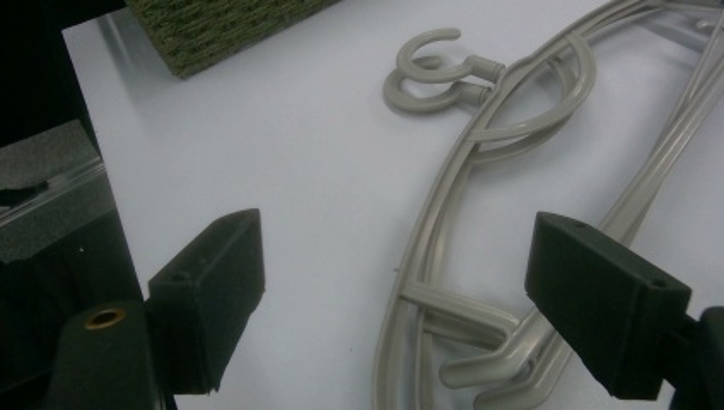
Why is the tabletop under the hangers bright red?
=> It isn't red; it's white.
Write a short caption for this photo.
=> Robot gripper over grey plastic hangers
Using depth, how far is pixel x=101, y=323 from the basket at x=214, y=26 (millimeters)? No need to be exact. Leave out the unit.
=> 321
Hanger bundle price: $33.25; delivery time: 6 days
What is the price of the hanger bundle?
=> $33.25
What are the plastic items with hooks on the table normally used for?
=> Hanging up clothes
